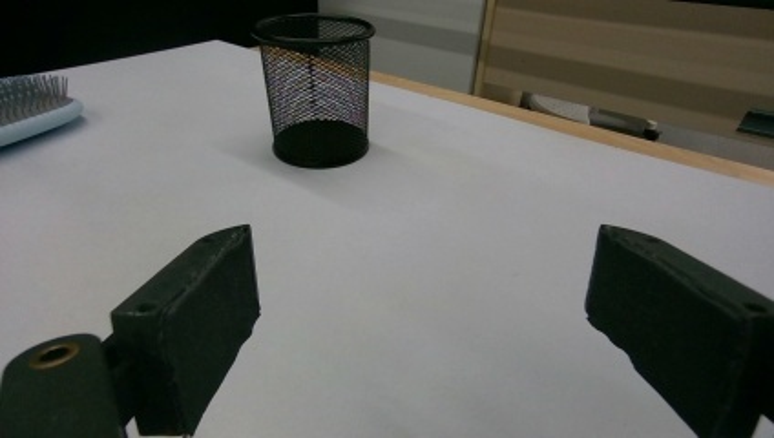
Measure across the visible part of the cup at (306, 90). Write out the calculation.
Actual size ≈ 7.5 cm
Endpoints: (267, 90), (367, 90)
Size in the image = 367 - 267 = 100 px
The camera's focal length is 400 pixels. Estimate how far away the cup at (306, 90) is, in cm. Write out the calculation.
Distance from the camera = focal length · actual size / size in the image = 400 · 7.5 / 100 = 30.0 cm
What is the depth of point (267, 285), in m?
0.214
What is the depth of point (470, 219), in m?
0.268
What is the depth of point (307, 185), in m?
0.296
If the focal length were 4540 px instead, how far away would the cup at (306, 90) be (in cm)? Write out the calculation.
Distance from the camera = focal length · actual size / size in the image = 4540 · 7.5 / 100 = 340.5 cm
